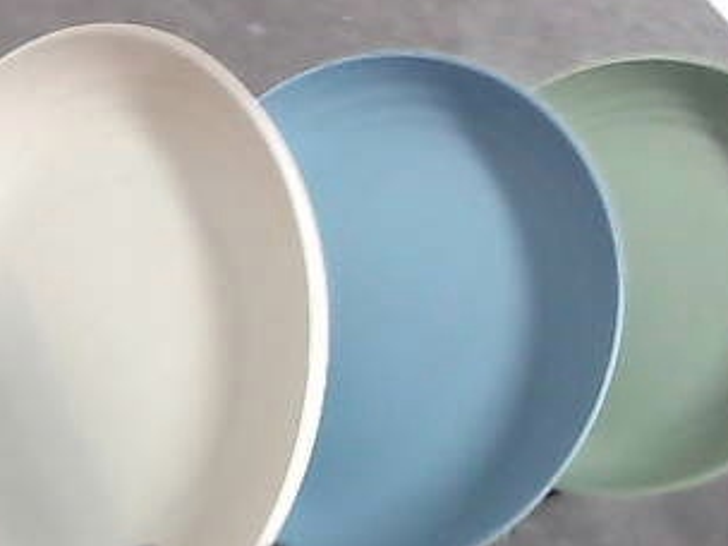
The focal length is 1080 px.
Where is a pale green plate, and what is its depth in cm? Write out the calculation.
Location: (724, 180)
Endpoints: (694, 63), (714, 474)
Span in pixels = sqrt((714 - 694)^2 + (474 - 63)^2) = 411 px
Physical span ≈ 18.1 cm
Distance = focal length * physical span / span in pixels = 1080 * 18.1 / 411 = 47.6 cm
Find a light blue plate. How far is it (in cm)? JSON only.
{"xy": [463, 211], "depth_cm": 40.8}
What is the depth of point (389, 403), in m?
0.41
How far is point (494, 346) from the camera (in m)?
0.39
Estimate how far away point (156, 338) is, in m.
0.34
